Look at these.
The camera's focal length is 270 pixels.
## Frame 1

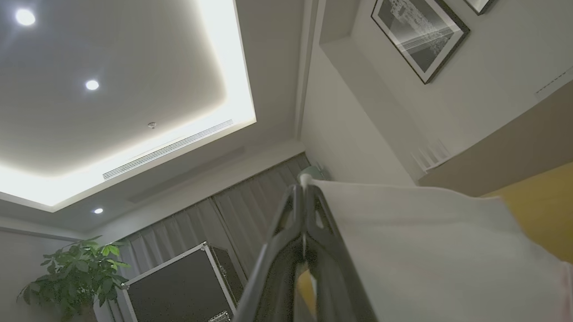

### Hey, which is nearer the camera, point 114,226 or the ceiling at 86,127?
ceiling at 86,127

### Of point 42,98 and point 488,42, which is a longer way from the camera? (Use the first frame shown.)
point 42,98

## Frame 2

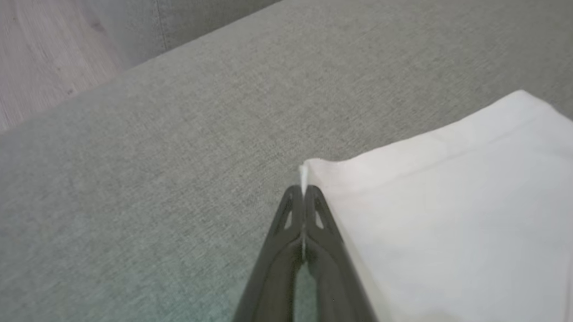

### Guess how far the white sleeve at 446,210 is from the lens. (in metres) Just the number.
0.11

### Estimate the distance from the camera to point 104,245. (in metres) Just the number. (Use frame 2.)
0.10

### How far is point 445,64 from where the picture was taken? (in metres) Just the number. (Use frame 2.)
0.15

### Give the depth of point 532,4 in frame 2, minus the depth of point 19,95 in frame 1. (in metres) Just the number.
-1.61

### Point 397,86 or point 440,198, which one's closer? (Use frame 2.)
point 440,198

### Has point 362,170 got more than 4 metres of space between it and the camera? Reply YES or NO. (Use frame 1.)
NO.

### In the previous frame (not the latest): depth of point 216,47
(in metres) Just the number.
2.19

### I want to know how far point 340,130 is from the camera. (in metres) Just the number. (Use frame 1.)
2.41

